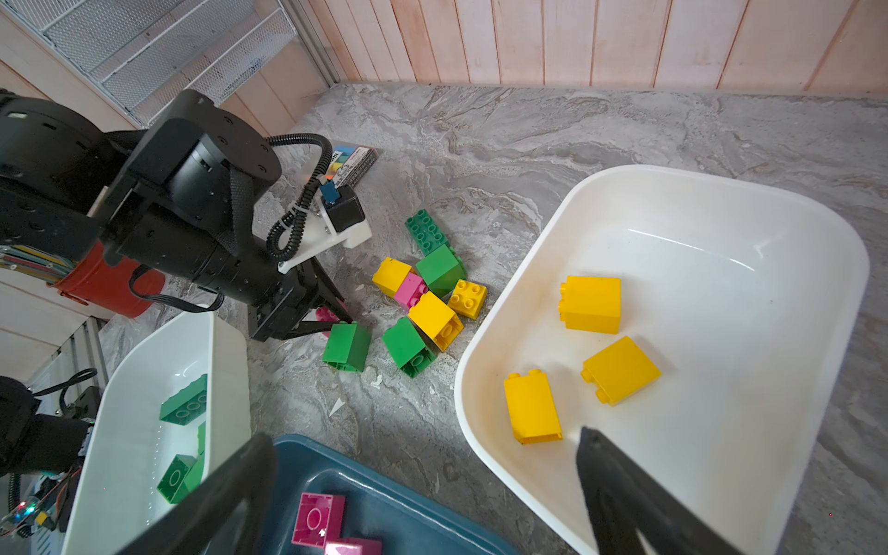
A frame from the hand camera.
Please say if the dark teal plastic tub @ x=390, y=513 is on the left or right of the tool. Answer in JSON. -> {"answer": "left"}
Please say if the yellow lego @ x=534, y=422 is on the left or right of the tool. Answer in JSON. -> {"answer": "right"}
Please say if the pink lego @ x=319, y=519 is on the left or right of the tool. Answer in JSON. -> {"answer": "left"}
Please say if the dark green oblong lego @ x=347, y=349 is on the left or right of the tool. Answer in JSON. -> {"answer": "left"}
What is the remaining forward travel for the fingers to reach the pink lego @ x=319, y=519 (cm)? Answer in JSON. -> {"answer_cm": 7.7}
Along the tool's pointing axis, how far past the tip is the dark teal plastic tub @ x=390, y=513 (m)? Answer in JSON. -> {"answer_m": 0.080}
